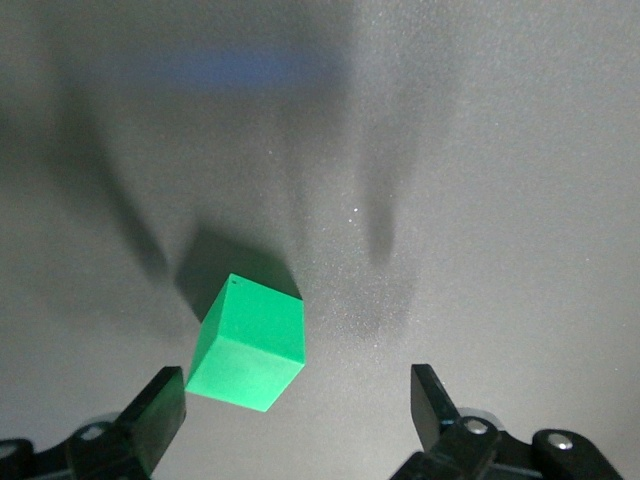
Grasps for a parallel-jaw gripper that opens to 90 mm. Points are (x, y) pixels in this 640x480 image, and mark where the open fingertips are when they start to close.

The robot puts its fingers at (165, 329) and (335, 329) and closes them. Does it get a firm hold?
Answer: Yes

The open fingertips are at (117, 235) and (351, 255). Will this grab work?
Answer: No

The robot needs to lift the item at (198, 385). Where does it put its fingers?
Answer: [[183, 302], [309, 345]]

